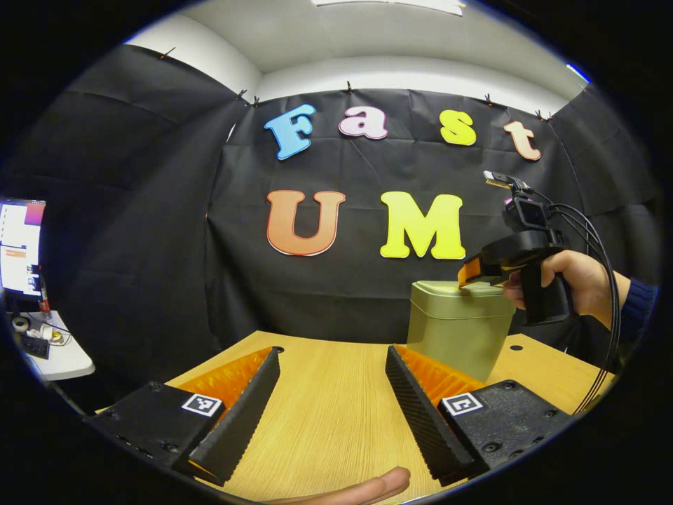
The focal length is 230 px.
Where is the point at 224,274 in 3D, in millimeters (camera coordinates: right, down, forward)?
(-467, 102, 850)

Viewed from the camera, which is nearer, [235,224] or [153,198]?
[153,198]

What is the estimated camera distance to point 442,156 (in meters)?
0.887

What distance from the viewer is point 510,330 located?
69.4cm

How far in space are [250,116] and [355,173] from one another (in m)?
0.706

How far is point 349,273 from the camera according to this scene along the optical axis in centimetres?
83.5

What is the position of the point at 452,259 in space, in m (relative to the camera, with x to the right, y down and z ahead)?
(0.490, 0.029, 0.858)

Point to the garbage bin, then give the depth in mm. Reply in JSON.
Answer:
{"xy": [457, 330], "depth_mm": 326}

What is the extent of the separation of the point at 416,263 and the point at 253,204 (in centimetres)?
71.8

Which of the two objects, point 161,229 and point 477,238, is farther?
point 477,238

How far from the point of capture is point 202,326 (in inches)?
30.97

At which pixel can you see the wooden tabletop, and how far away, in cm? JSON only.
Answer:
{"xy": [325, 407], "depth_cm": 35.4}

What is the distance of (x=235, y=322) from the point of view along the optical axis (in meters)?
0.832

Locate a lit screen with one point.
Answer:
(17, 246)

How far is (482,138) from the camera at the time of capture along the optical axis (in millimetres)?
824

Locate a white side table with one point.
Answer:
[55,353]

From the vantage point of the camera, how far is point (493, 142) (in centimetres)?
79.0

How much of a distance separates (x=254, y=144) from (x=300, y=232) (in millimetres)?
571

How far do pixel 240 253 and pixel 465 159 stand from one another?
114.0cm

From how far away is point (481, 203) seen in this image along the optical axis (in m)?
0.859
